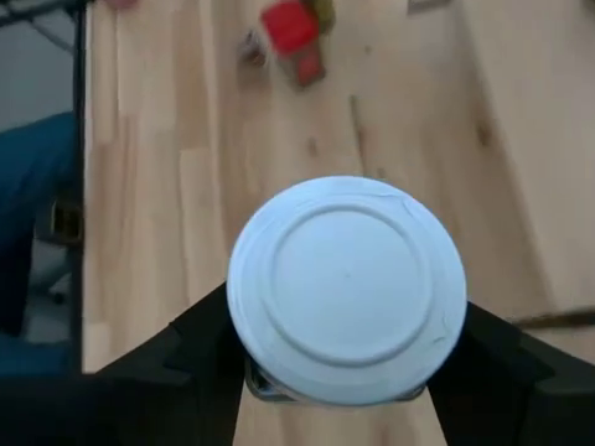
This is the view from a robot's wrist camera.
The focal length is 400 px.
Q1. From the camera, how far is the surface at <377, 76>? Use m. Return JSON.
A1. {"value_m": 0.491}

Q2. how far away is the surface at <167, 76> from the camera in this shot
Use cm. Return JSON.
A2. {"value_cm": 55.6}

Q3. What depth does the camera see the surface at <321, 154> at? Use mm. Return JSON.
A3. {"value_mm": 479}

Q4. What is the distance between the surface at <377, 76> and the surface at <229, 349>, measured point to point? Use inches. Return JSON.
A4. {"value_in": 18.6}

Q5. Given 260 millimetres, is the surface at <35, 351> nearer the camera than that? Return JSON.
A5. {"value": false}

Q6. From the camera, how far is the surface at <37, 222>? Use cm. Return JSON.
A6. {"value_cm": 47.1}

